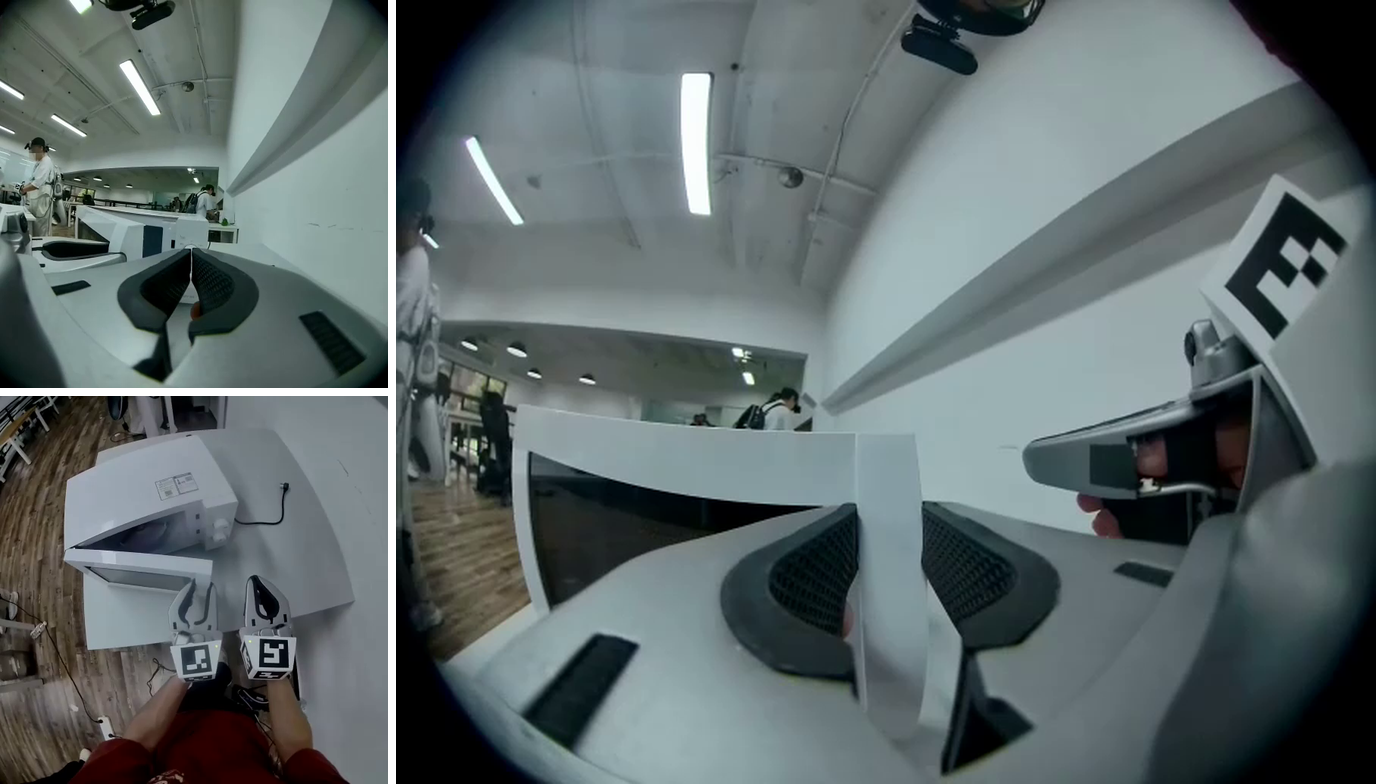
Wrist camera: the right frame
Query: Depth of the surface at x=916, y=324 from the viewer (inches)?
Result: Close to 35.9 inches.
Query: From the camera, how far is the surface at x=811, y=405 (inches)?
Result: About 109.8 inches.
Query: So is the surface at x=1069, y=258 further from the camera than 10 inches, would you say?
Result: yes
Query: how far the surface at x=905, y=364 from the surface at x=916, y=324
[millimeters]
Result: 393 millimeters or so.
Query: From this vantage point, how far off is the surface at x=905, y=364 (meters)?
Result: 1.283 meters or so.
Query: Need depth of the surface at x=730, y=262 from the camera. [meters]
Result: The depth is 2.467 meters.
